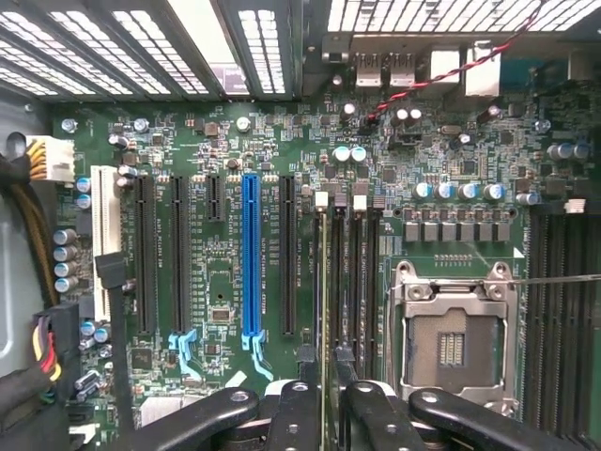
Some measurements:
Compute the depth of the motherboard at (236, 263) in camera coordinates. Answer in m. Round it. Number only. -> 0.22
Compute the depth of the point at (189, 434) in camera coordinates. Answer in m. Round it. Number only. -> 0.08
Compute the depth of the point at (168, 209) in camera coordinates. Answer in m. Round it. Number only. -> 0.21
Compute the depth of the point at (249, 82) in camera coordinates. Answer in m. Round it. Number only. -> 0.18
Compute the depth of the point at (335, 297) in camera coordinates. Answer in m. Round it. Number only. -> 0.21
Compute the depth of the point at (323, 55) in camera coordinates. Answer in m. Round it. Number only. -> 0.18
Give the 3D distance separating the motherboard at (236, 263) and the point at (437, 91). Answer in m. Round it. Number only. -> 0.15
